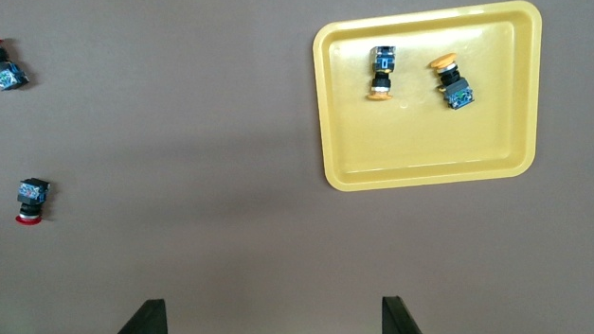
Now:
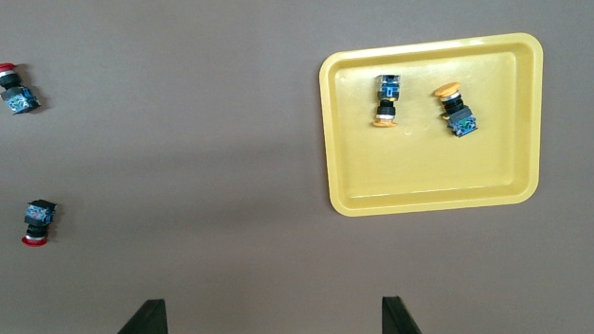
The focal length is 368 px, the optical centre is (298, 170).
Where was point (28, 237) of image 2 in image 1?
[22, 216]
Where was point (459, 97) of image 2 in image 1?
[455, 69]
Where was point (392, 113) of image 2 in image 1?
[387, 85]
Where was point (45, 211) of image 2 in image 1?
[37, 189]
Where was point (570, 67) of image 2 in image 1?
[570, 36]
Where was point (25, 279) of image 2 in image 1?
[20, 258]
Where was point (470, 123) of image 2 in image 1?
[466, 95]
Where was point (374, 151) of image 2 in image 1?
[370, 125]
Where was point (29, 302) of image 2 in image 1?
[26, 281]
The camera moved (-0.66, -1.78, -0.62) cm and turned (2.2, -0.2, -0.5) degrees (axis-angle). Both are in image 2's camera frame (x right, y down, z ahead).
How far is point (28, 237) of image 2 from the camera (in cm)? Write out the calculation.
Same point in image 1: (22, 216)
Lens distortion: small
Corrected for the turn = (22, 216) rotated by (-2.2, 0.2, 0.5) degrees = (22, 228)
Shift in y = 228 − 237 = -9 px, too small to triangulate
Depth by eye ≈ 64.4 cm
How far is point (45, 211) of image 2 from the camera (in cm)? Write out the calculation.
Same point in image 1: (37, 189)
Lens distortion: small
Corrected for the turn = (37, 189) rotated by (-2.2, 0.2, 0.5) degrees = (38, 201)
Shift in y = 201 − 211 = -10 px
Pixels from centre = 201 − 170 = 31 px
Depth = (focal length × move down − pixels from centre × move ahead) ÷ shift = (368 × (-1.78) − 31 × (-0.62)) ÷ (-10) = (-655.04 − (-19.22)) ÷ (-10) = -635.82 ÷ (-10) = 63.6 cm
